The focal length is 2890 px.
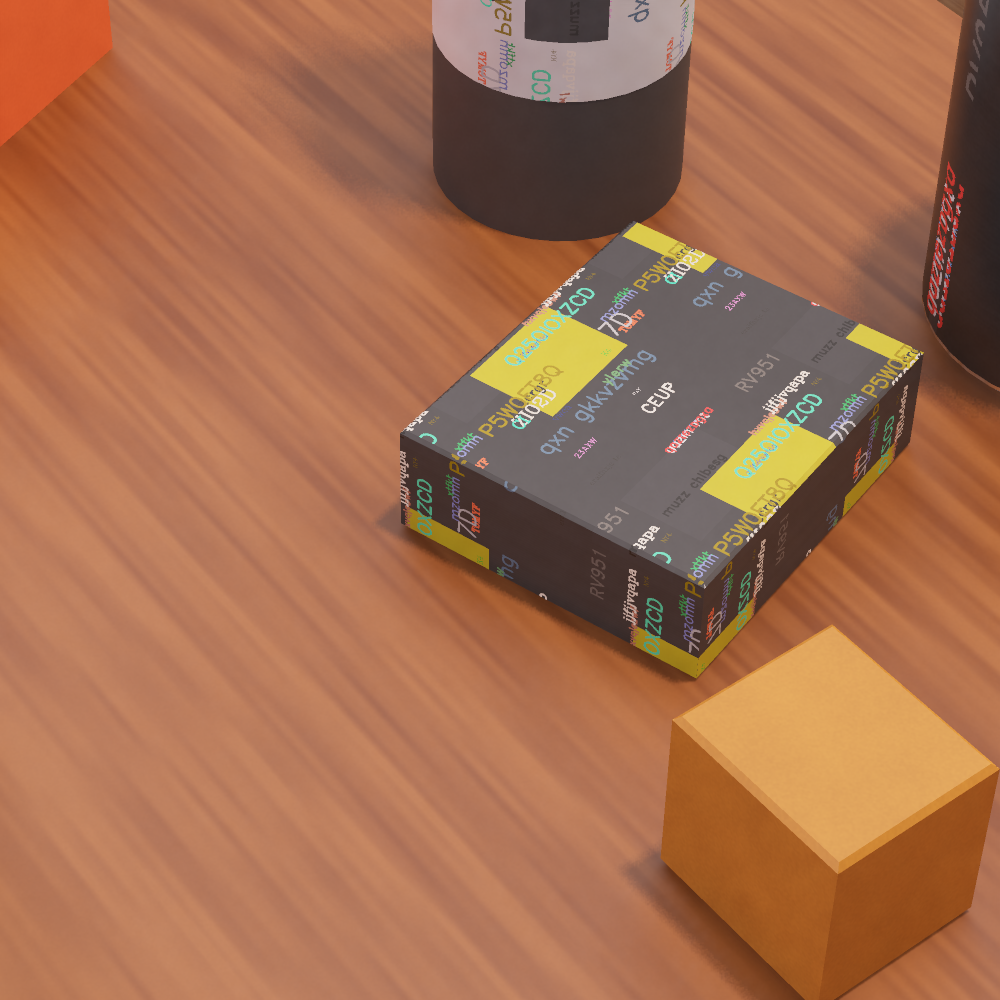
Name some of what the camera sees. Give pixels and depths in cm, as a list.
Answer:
- block (825, 814): 49.7 cm

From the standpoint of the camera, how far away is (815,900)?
0.50 meters

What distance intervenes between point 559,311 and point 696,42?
0.472ft

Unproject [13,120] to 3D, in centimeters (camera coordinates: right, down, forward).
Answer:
(-11.7, -9.1, 69.6)

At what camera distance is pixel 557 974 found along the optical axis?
524mm

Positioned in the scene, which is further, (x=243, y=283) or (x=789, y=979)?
(x=243, y=283)

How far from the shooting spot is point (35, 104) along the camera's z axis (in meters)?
0.70

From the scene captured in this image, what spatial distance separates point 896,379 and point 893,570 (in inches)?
1.56

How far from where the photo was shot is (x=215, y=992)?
0.52 meters

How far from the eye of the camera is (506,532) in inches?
23.00

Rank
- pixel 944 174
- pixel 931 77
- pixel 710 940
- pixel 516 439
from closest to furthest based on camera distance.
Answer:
pixel 710 940
pixel 516 439
pixel 944 174
pixel 931 77

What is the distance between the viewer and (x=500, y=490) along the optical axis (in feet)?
1.89

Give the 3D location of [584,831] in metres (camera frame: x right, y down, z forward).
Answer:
(0.016, 0.063, 0.547)

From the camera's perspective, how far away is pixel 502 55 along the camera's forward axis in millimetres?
640

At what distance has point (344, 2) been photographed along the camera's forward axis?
740 millimetres

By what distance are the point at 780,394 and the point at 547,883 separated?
120mm

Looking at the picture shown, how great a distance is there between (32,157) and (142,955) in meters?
0.24

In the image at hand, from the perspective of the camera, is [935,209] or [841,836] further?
[935,209]
